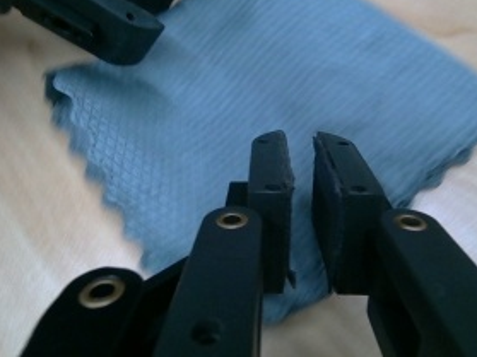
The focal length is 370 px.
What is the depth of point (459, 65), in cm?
11.8
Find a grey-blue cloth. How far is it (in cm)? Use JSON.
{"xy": [279, 55], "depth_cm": 13.1}
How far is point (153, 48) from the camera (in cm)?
14.7
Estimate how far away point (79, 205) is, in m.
0.130
